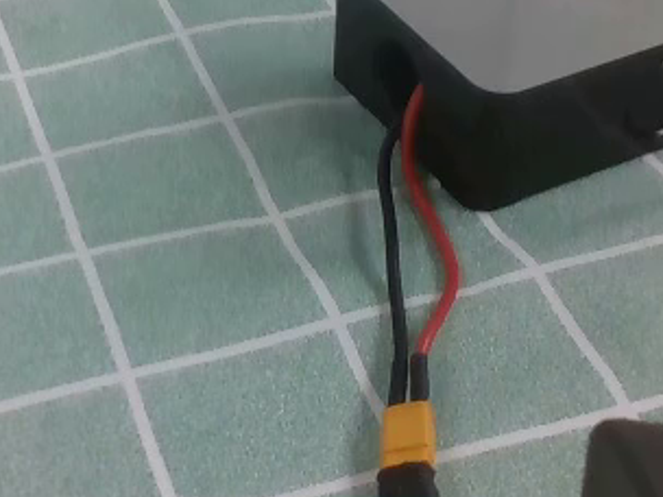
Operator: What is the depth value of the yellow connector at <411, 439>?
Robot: Roughly 265 mm
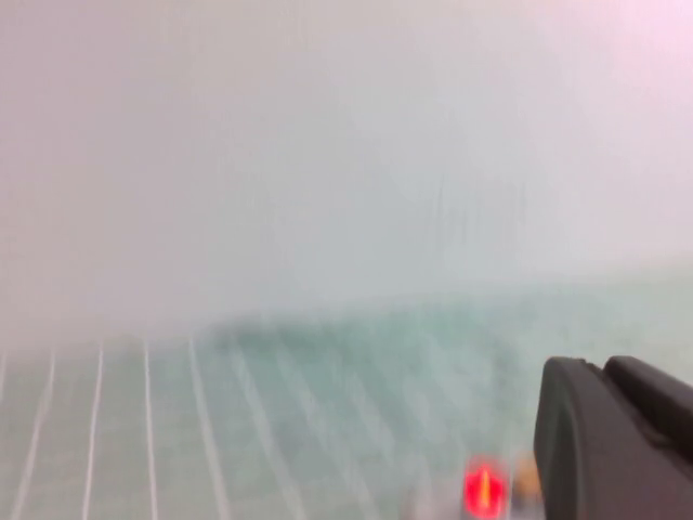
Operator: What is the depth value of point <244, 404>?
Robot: Roughly 647 mm
